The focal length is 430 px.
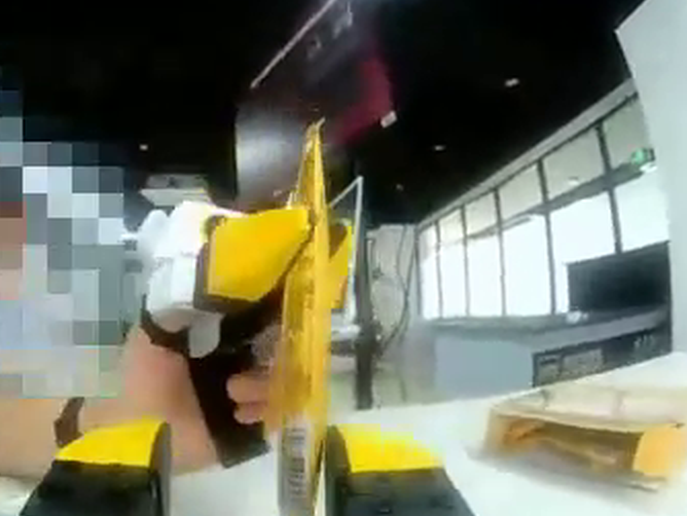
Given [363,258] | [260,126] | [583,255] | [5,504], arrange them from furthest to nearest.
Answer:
[583,255], [260,126], [363,258], [5,504]

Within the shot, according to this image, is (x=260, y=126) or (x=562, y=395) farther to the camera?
(x=260, y=126)

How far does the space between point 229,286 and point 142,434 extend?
2.29 inches

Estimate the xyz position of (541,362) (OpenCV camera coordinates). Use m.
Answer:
(1.020, 0.534, 1.987)

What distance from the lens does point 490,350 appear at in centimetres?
239.1

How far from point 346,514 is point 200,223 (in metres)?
0.188

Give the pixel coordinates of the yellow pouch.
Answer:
(303, 342)

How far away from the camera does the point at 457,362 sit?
273.7cm

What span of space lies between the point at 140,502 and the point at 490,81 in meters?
3.508

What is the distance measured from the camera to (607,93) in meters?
3.112

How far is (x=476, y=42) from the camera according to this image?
2.615m

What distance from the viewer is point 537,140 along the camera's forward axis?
397.7 centimetres

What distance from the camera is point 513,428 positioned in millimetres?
431

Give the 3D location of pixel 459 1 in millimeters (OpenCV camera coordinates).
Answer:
(789, -1509, 2237)

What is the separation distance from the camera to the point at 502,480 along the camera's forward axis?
1.105 feet

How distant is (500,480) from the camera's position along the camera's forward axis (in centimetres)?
33.8

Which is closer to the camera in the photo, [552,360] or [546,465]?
[546,465]

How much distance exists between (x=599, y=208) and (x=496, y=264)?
5.007 feet
